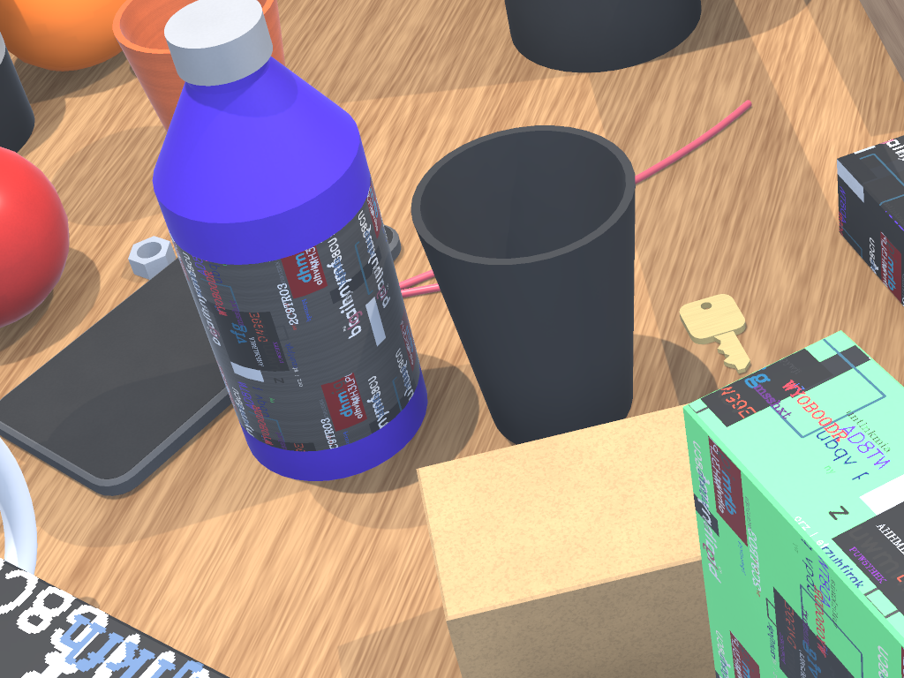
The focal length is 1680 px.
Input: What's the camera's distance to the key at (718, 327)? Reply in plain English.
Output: Around 0.600 m.
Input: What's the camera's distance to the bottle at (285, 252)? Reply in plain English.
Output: Around 0.517 m.
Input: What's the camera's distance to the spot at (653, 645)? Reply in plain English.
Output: Around 0.468 m.
